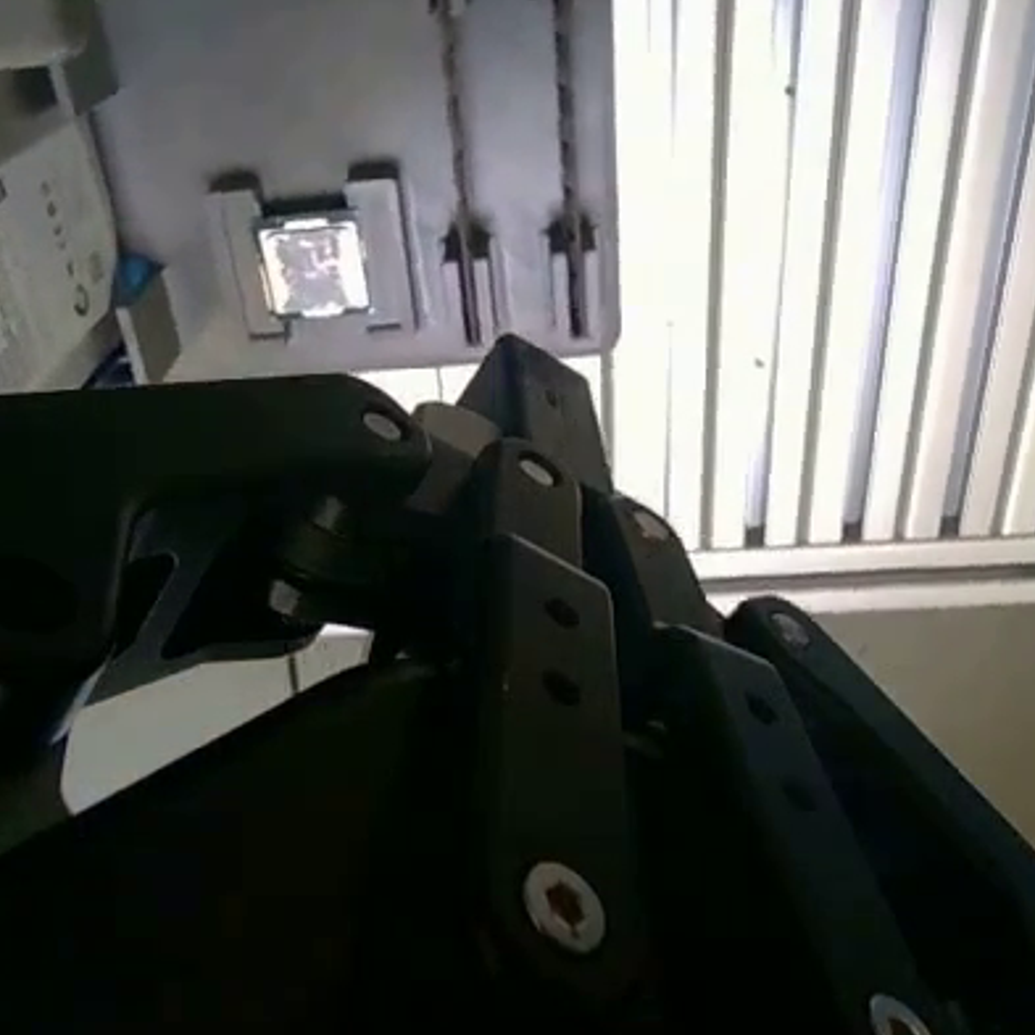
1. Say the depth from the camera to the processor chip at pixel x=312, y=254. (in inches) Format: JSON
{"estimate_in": 13.7}
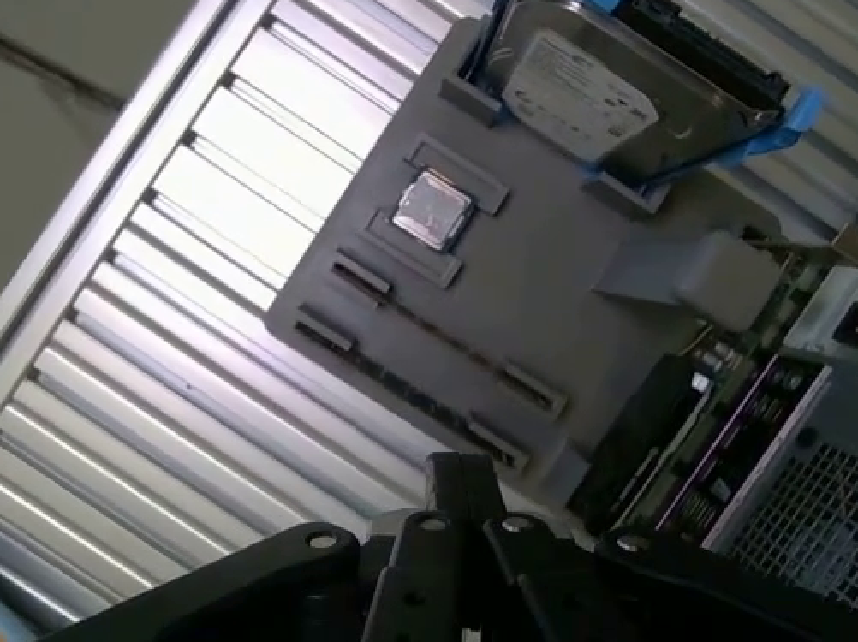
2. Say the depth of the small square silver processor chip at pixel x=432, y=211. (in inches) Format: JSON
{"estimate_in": 14.0}
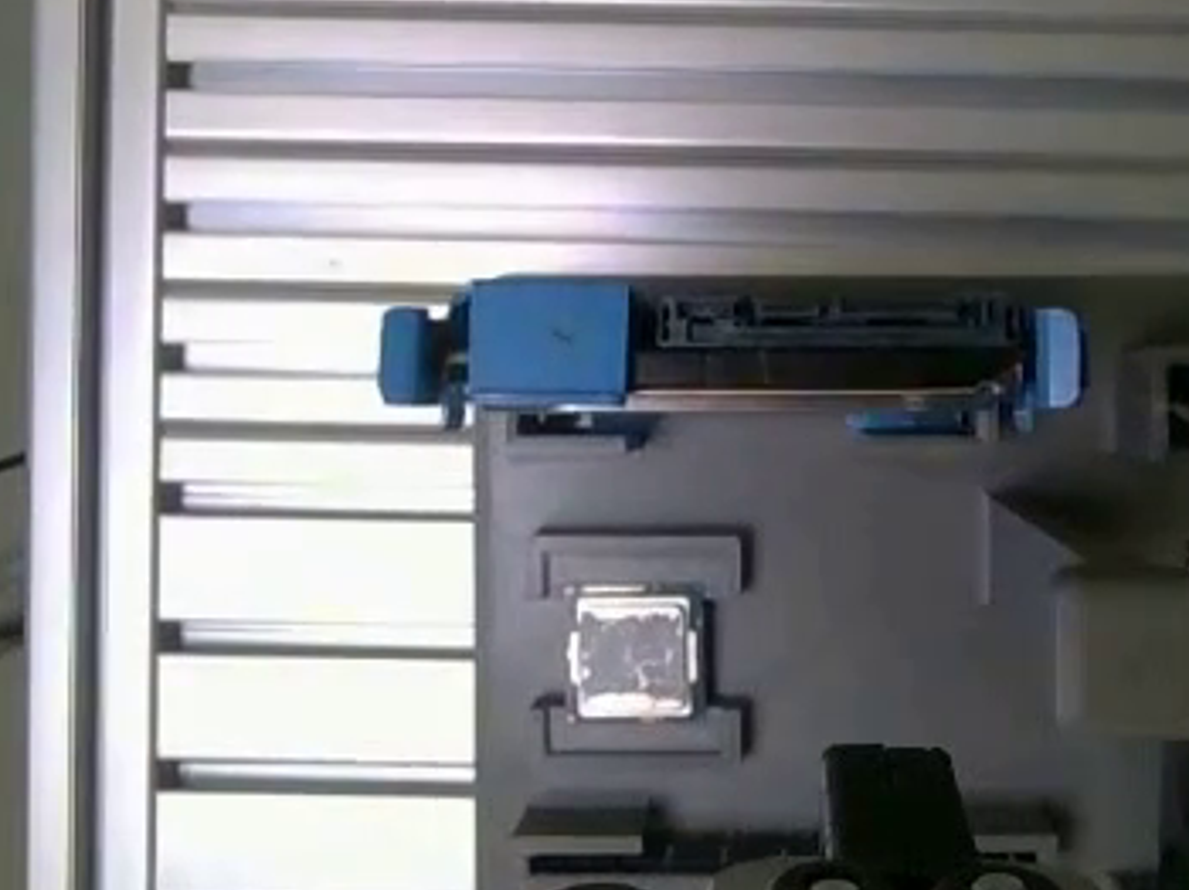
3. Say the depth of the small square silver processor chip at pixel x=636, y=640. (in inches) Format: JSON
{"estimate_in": 14.1}
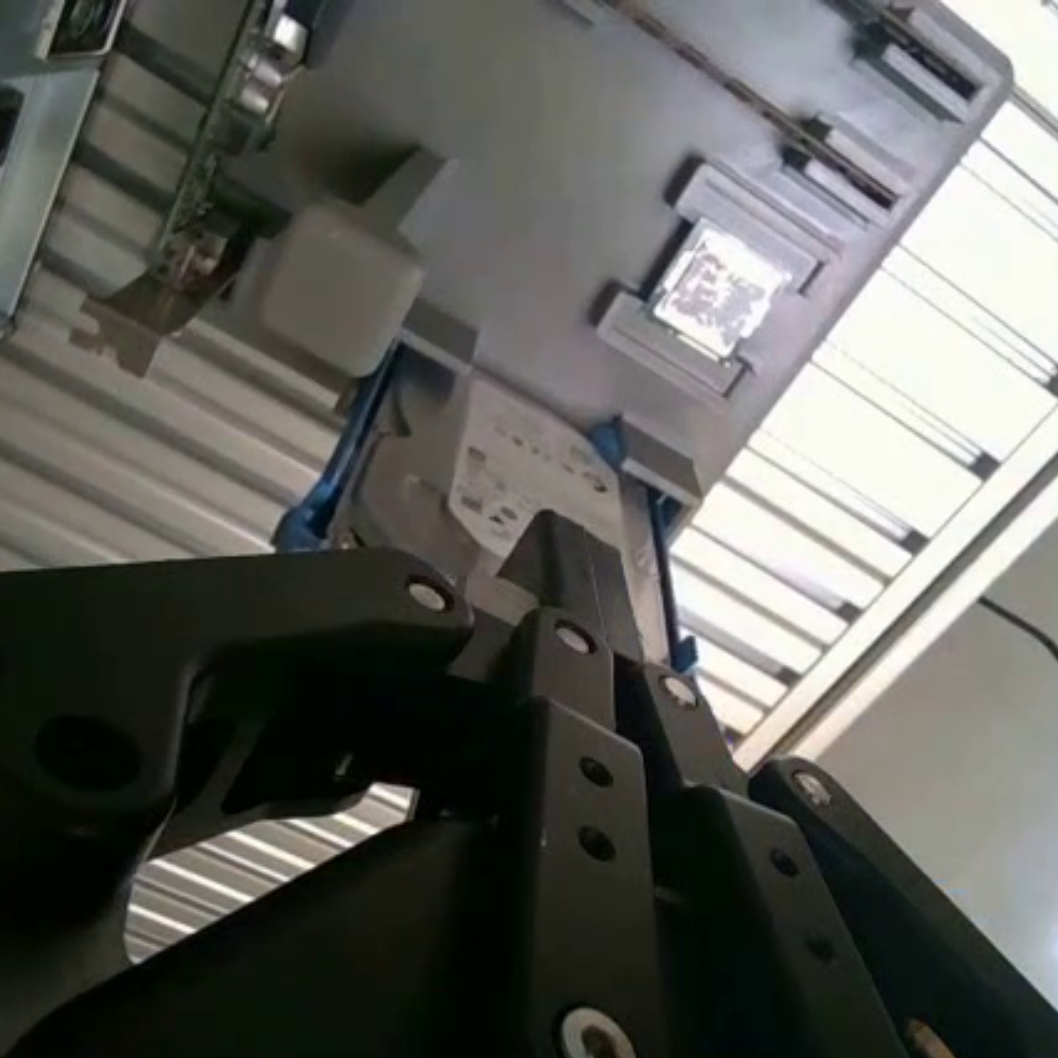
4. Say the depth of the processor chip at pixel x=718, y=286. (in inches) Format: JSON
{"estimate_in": 12.7}
